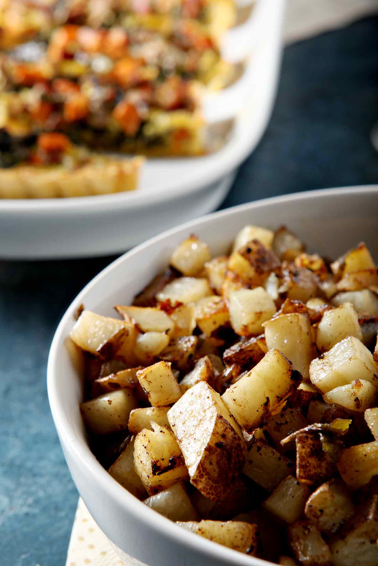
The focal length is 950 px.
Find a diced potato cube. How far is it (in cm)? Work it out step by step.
Pixel: (207, 440)
Opposite edges: (193, 387), (222, 494)
Size in pixels = √((222 − 193)² + (494 − 387)²) = 111 px
Physical size ≈ 3.0 cm
Depth = focal length × physical size / size in pixels = 950 × 3.0 / 111 = 25.7 cm
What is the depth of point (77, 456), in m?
0.257
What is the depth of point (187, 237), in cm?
32.9
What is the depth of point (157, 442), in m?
0.263
